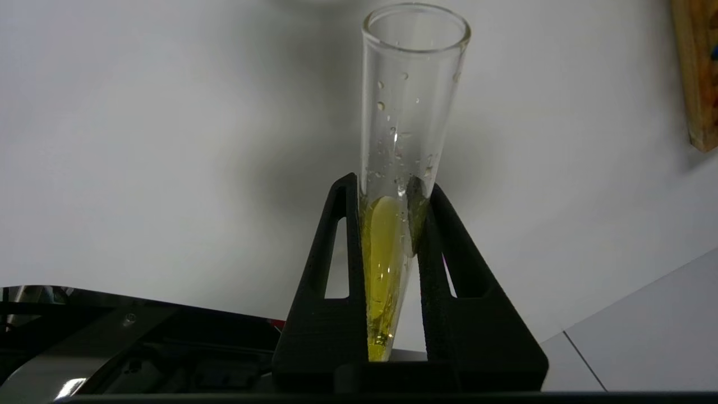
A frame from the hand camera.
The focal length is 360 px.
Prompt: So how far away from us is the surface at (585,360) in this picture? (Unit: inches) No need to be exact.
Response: About 25 in

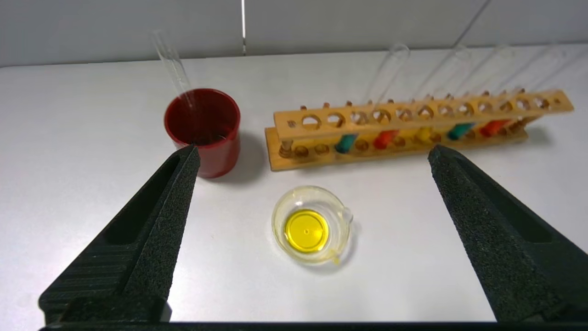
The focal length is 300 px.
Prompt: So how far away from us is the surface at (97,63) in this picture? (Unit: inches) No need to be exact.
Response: About 19 in

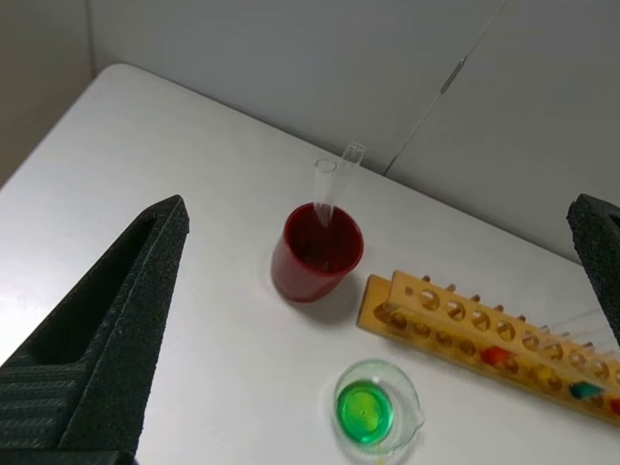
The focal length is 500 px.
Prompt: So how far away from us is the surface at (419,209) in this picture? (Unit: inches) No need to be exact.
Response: About 26 in

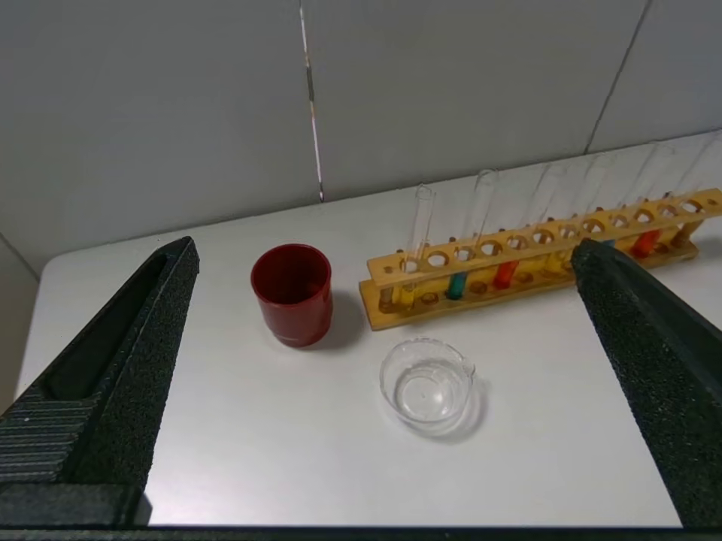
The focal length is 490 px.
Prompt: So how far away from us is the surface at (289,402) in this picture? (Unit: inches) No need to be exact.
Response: About 20 in

